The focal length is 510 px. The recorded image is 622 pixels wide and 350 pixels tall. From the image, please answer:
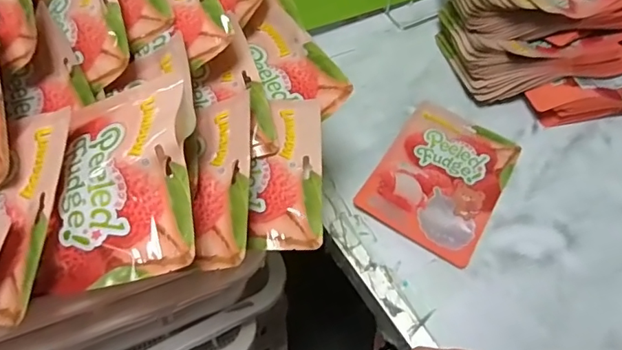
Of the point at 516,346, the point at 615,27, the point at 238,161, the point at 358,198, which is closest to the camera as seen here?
the point at 238,161

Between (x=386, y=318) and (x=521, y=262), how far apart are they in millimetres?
181

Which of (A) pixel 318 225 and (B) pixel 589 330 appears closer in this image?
(A) pixel 318 225

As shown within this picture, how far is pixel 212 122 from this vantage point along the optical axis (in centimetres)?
46.3

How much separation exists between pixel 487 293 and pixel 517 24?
36.9 cm

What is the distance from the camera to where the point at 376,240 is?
623 mm

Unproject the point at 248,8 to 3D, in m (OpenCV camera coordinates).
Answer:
(-0.064, -0.171, 0.525)

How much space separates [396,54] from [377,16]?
99 millimetres

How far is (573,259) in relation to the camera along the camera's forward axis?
616 mm

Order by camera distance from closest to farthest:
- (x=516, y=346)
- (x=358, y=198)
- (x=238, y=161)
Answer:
1. (x=238, y=161)
2. (x=516, y=346)
3. (x=358, y=198)

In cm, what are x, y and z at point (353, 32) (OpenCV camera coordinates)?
(6.8, -22.5, 80.0)

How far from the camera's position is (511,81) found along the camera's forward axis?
2.327ft

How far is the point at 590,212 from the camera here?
650mm

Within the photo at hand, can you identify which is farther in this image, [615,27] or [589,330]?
[615,27]

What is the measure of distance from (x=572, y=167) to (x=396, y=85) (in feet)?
0.886

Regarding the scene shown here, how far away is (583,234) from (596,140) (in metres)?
0.159

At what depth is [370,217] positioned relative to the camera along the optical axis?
0.637 metres

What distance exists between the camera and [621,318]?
1.905ft

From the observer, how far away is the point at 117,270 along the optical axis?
1.218ft

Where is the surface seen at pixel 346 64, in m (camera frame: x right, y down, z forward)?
(0.053, -0.164, 0.753)

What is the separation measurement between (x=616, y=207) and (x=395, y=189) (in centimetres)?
29.5

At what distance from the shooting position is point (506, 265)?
0.614m

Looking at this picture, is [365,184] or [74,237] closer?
[74,237]
